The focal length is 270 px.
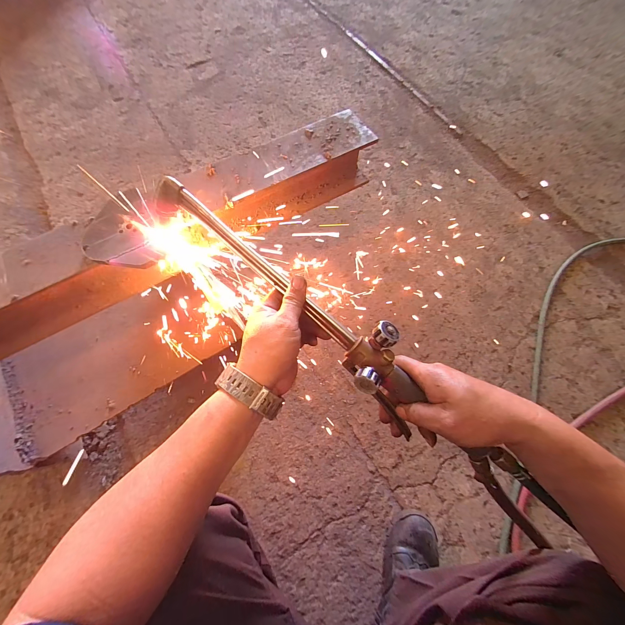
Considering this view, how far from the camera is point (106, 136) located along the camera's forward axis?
101.6 cm

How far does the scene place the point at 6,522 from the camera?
2.046ft

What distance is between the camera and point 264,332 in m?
0.276

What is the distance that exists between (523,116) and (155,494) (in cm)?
160.4

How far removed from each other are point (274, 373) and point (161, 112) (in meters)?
1.281

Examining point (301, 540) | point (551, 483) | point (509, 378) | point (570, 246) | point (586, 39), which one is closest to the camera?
point (551, 483)

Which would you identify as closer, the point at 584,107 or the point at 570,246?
the point at 570,246

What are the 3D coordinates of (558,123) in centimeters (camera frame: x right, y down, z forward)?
(98.8, -76.0, 108.9)

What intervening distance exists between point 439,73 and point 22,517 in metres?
2.016

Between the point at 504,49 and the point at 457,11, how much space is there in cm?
35.9

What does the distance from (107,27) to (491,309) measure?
1.998 m

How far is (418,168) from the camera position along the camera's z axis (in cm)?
100.1

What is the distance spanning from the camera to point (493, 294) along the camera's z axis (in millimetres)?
807

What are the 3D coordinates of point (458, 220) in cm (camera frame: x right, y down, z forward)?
(49.3, -31.1, 91.5)

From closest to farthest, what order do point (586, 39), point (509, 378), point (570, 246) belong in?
1. point (509, 378)
2. point (570, 246)
3. point (586, 39)

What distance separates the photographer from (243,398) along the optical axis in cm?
26.2

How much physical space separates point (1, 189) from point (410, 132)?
58.28 inches

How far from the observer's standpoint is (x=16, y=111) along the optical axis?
1.048m

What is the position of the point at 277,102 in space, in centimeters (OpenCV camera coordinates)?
(-14.3, -85.1, 109.9)

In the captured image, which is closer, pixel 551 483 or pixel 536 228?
pixel 551 483

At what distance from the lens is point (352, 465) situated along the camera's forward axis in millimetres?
658

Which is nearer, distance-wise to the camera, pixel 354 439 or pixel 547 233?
pixel 354 439

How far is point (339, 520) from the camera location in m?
0.617
